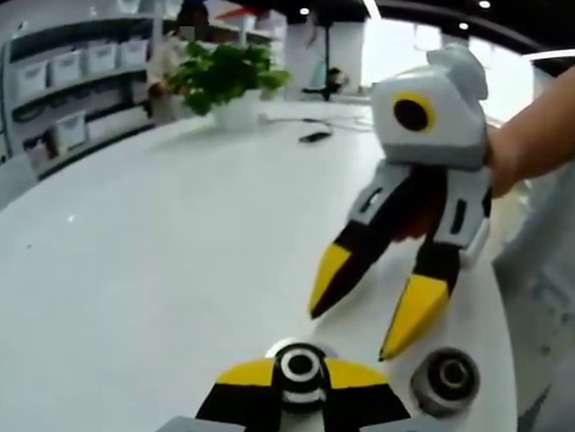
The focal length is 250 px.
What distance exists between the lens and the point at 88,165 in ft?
2.031

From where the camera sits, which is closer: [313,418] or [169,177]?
[313,418]

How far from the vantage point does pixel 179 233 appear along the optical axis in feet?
0.852

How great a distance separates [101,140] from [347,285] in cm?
243.3

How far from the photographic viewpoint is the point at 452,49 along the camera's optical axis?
0.115 meters

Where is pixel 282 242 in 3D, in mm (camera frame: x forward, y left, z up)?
(240, 5, -25)

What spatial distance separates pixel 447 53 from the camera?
0.117 meters

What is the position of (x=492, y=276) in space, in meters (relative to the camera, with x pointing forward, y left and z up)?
(0.186, -0.202, -0.054)

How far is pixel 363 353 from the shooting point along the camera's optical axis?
13.6cm

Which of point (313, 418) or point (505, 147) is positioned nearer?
point (313, 418)

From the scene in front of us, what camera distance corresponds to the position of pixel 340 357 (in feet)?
0.443

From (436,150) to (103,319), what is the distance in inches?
10.83

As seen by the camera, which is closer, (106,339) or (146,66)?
(106,339)

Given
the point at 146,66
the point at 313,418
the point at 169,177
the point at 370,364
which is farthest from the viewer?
the point at 146,66

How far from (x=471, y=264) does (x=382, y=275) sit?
0.095 m

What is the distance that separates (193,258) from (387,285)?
0.171 m

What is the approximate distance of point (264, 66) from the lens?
0.644 meters

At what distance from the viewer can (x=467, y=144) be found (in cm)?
12.0

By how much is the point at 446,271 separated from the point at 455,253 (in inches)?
0.44

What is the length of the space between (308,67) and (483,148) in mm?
4704

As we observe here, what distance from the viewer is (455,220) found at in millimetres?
123

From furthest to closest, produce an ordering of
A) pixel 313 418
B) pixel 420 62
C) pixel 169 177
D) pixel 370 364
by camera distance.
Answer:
pixel 420 62 > pixel 169 177 > pixel 370 364 > pixel 313 418

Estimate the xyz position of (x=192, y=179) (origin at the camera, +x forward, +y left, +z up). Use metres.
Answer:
(0.399, 0.157, 0.063)
